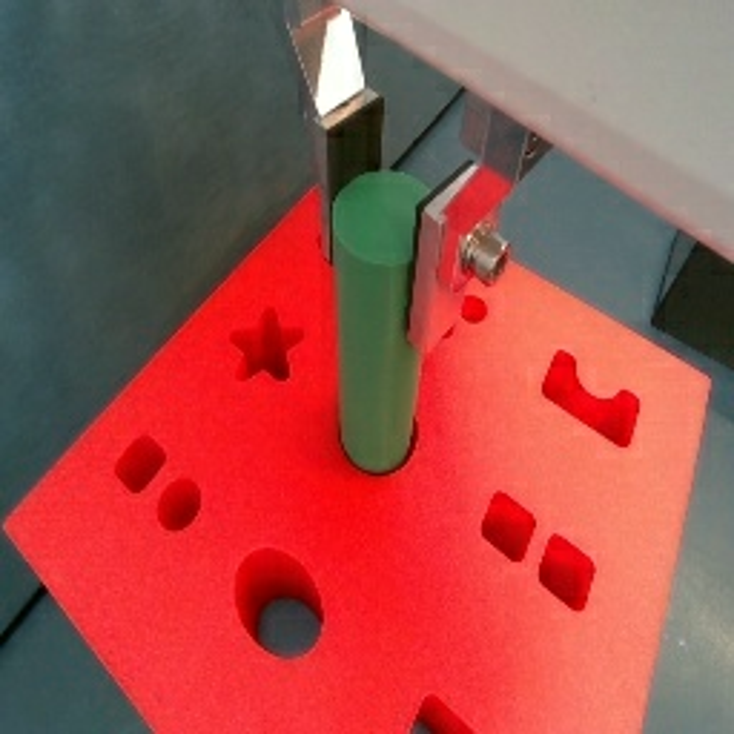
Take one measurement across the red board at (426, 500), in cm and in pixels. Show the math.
Actual size ≈ 25.3 cm
Opposite edges: (88, 433), (676, 551)
Size in the image = √((676 - 88)² + (551 - 433)²) = 600 px
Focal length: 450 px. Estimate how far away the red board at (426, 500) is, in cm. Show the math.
Depth = focal length · actual size / size in the image = 450 · 25.3 / 600 = 19.0 cm
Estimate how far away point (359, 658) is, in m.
0.16
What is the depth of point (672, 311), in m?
0.29
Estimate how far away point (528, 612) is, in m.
0.17
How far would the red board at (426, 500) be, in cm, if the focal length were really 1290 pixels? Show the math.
Depth = focal length · actual size / size in the image = 1290 · 25.3 / 600 = 54.4 cm
